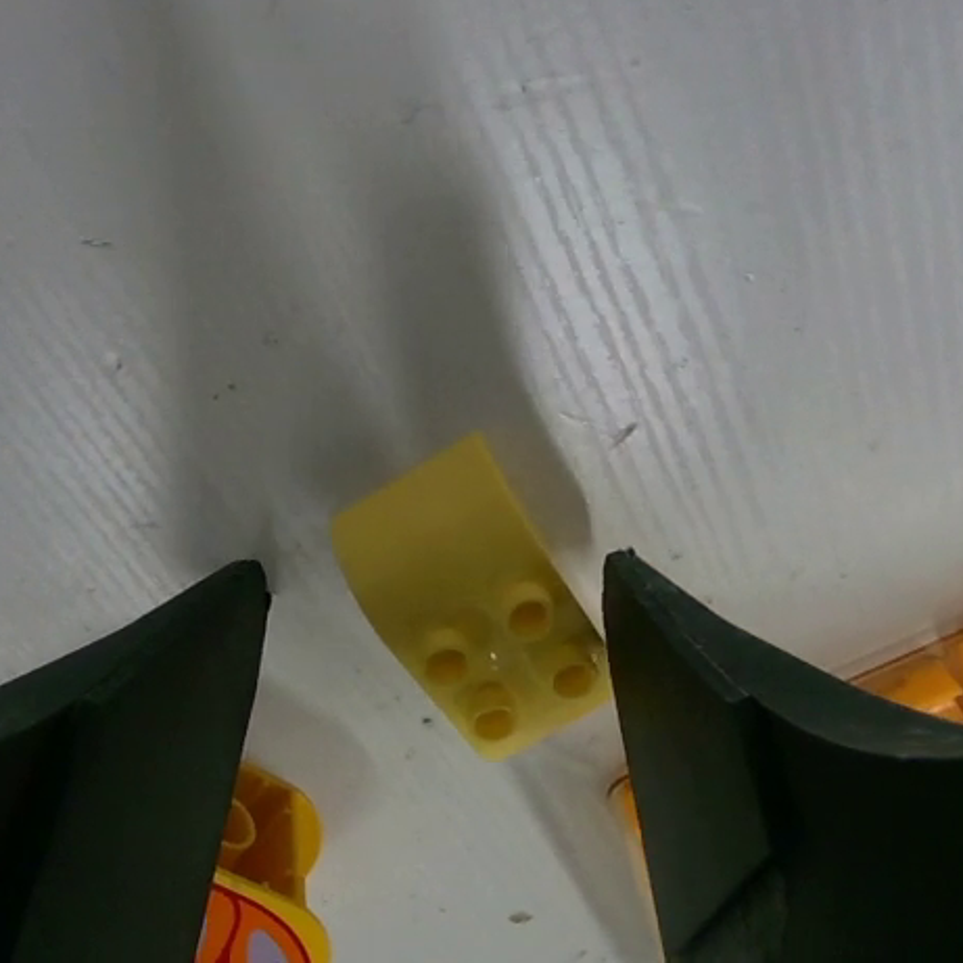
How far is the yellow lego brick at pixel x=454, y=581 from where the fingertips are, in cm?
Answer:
roughly 1.4 cm
